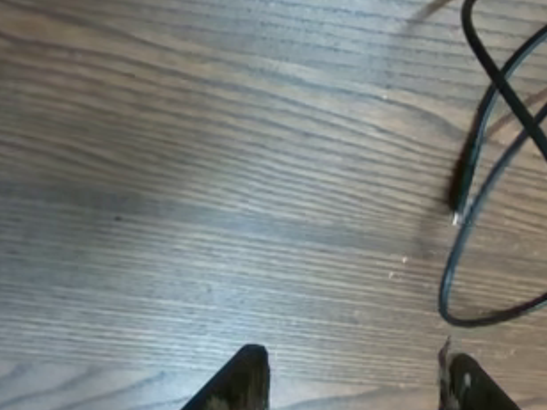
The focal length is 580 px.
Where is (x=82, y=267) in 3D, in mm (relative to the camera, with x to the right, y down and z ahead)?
(-85, 28, 281)

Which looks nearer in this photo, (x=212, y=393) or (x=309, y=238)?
(x=212, y=393)

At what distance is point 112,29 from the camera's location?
24.5 cm

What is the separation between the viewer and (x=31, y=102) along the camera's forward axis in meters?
0.253

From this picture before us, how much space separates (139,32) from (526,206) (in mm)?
211

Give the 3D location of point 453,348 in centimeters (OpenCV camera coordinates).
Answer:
(10.4, 8.3, 32.4)

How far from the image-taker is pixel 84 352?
0.297m

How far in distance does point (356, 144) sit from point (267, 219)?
0.056 metres

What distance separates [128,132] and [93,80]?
0.025 metres

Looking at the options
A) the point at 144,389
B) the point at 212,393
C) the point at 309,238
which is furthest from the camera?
the point at 144,389

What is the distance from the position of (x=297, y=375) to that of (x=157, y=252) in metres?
0.102

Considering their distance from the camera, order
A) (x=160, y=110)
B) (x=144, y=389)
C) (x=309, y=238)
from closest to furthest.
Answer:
(x=160, y=110) → (x=309, y=238) → (x=144, y=389)

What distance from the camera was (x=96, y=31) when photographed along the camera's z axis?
24.5cm

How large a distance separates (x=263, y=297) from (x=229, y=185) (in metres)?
0.062

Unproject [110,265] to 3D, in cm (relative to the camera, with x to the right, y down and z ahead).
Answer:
(-7.3, 2.7, 28.2)

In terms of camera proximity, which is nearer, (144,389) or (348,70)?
(348,70)

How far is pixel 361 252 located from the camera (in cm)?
29.5

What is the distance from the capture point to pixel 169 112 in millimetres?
259

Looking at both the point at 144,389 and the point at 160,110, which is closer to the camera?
the point at 160,110

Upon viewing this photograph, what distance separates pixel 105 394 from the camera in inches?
12.09

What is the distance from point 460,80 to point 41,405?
258 millimetres

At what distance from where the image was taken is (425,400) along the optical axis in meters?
0.335

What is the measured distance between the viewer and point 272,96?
0.858 ft
